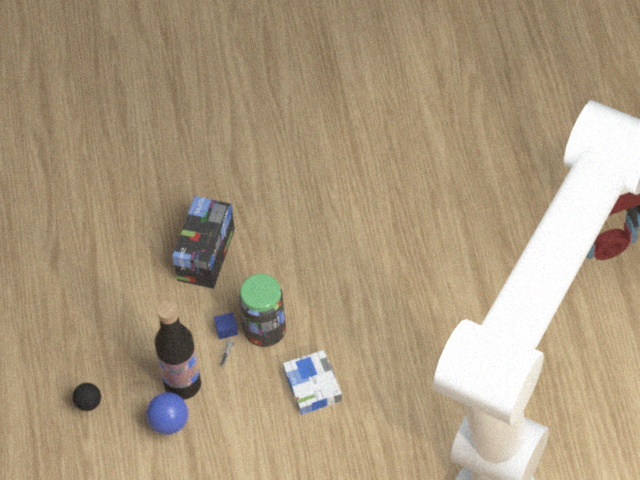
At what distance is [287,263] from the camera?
3.19 m

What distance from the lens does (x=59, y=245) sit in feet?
10.60

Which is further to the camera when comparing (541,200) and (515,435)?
(541,200)

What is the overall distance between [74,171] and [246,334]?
0.46 m

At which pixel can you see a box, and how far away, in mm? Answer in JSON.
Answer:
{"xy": [204, 242], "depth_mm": 3128}

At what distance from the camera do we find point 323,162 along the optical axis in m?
3.30

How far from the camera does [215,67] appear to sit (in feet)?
11.24

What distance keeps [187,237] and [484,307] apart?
498 millimetres

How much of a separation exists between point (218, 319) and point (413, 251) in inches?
13.77

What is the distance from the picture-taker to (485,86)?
3377 mm

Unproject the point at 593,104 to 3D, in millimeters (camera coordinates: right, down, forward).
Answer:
(384, -190, 2693)

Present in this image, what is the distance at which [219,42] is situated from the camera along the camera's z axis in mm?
3455

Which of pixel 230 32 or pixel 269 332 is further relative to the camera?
pixel 230 32

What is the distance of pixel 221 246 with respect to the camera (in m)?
3.16

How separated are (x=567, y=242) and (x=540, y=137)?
77.3cm

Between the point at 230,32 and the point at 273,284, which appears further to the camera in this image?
the point at 230,32

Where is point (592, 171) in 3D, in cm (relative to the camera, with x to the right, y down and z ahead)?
(37.4, -9.4, 263.1)

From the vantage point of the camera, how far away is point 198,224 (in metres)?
3.15
